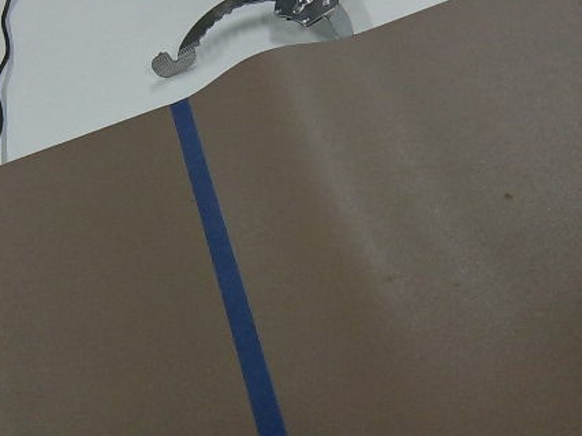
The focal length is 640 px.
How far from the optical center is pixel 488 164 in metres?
0.276

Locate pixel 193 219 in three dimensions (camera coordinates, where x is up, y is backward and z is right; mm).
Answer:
(-1, -290, -45)

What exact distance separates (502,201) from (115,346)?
17.1 centimetres

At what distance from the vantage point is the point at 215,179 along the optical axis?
298mm

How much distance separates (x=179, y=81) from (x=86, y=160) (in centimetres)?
18.2

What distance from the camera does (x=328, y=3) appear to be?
0.461m

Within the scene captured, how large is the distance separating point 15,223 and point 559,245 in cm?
24.5

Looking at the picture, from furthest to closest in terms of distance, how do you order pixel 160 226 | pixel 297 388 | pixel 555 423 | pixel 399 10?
pixel 399 10 → pixel 160 226 → pixel 297 388 → pixel 555 423

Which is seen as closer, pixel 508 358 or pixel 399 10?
pixel 508 358

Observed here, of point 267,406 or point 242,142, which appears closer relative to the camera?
point 267,406

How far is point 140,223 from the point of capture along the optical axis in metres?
0.294

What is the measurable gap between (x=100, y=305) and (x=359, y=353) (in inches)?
4.50

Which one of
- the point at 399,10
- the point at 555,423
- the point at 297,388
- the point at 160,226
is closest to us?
the point at 555,423

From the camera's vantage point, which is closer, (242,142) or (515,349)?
(515,349)

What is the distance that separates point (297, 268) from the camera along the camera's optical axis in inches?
10.54

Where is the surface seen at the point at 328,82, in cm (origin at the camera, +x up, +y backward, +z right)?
(6.7, -31.4, 1.9)

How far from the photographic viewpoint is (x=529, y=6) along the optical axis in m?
0.316

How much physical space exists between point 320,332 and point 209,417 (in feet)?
0.174

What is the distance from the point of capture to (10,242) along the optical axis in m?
0.302

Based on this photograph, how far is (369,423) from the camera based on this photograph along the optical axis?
9.18 inches

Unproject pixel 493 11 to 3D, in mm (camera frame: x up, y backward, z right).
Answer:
(103, -318, 101)

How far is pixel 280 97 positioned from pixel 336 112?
0.098 ft

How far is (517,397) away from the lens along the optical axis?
229 mm
